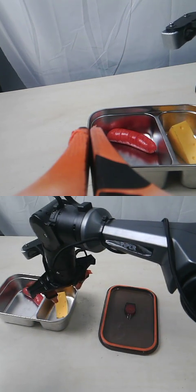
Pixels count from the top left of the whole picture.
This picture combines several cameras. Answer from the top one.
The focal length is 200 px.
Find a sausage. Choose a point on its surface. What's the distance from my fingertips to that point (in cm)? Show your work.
Where the fingertips would meet: pixel (89, 142), depth: about 12.0 cm
Sausage: pixel (132, 140), depth: about 38.3 cm
Ahead = object depth - fingertip depth = 38.3 - 12.0 = 26.3 cm
Right of the fingertips: about 8.4 cm
Down from the fingertips: about 6.6 cm
Straight-line distance = sqrt(ahead^2 + right^2 + down^2) = sqrt(26.3^2 + 8.4^2 + 6.6^2) = 28.4 cm
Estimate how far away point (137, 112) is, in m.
0.405
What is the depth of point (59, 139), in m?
0.440
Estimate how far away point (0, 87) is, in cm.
110.4
